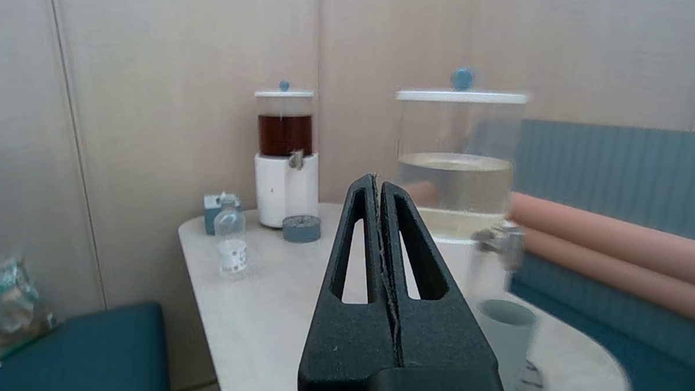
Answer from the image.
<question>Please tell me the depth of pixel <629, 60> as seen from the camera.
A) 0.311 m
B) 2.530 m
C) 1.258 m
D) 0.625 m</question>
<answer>C</answer>
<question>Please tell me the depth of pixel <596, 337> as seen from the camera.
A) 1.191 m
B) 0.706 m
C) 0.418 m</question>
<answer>A</answer>
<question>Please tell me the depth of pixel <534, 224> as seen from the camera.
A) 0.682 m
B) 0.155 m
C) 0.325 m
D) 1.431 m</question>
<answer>D</answer>
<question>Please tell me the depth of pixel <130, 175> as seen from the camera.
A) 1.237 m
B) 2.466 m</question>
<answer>A</answer>
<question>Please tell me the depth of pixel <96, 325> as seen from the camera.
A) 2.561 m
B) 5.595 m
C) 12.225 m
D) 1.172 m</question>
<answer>D</answer>
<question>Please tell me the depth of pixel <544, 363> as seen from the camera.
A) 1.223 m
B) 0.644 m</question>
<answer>B</answer>
